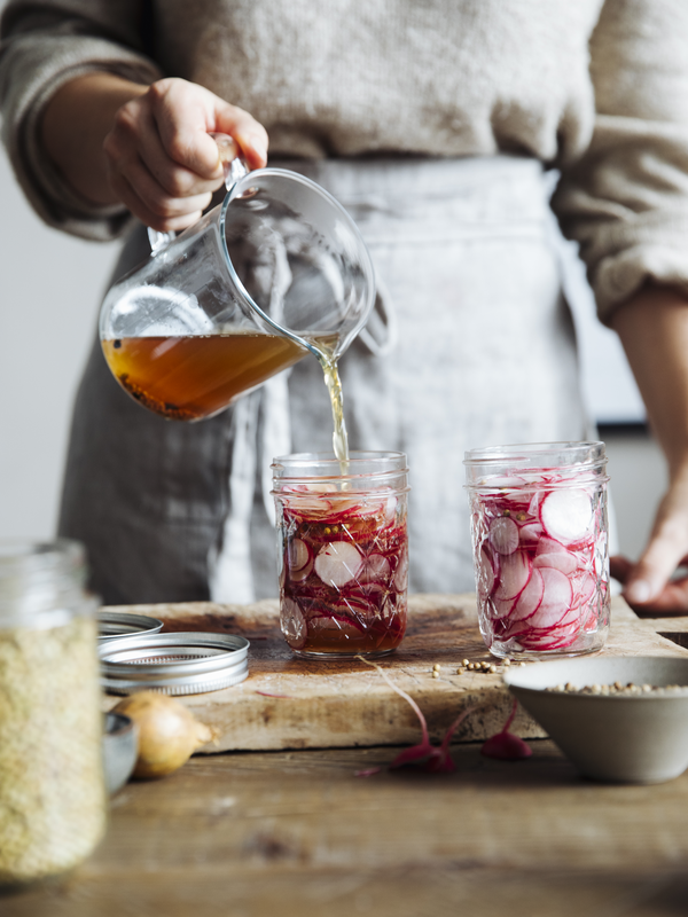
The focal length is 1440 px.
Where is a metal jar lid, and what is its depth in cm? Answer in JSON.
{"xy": [173, 663], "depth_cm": 82.7}
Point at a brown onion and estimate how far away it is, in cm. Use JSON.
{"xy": [163, 733], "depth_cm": 74.8}
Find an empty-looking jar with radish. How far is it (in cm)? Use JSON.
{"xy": [540, 548], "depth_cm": 85.9}
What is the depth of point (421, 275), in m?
1.245
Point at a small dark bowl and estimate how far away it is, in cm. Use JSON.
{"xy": [119, 750], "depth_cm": 71.0}
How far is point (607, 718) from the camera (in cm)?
71.1
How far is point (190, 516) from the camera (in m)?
1.239
